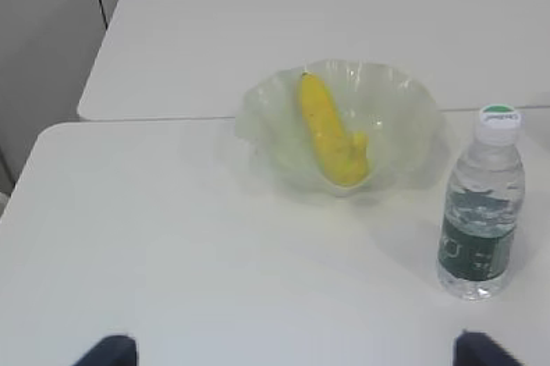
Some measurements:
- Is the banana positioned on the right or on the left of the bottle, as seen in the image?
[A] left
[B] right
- [A]
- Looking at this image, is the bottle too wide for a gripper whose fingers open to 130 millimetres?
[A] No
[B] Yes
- [A]
